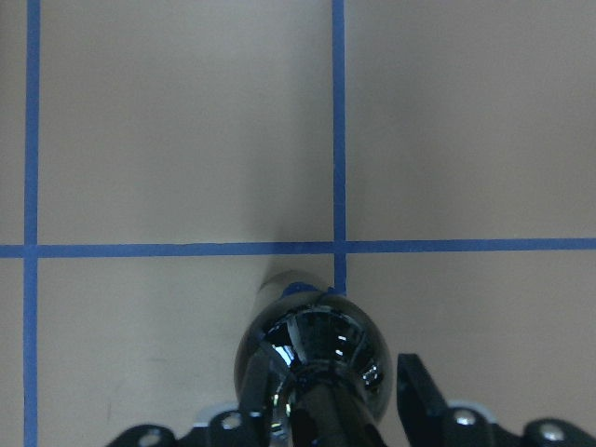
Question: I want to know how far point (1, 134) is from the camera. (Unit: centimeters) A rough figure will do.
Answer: 33 cm

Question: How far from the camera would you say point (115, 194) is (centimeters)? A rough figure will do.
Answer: 34 cm

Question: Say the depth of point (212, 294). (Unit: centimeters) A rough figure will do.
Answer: 34 cm

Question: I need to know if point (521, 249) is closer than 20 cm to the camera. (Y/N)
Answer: N

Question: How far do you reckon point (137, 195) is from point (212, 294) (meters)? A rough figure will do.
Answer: 0.10 m

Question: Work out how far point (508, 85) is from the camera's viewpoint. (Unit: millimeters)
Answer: 365 mm

